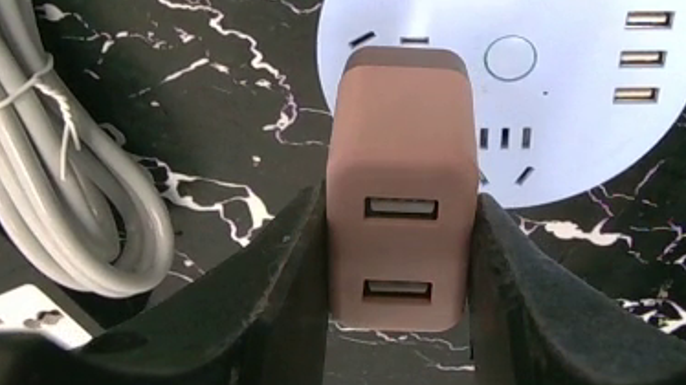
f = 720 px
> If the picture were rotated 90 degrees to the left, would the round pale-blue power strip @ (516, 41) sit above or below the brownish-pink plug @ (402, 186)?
above
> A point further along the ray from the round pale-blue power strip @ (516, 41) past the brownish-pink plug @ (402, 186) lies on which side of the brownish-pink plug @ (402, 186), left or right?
left
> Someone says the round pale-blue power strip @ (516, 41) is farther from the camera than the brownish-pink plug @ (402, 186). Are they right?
yes
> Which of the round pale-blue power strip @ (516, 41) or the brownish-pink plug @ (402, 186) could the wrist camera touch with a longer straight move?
the round pale-blue power strip
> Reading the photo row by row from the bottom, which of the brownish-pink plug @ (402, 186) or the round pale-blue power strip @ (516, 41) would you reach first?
the brownish-pink plug
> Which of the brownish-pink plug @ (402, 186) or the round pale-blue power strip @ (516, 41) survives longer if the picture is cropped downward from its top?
the brownish-pink plug
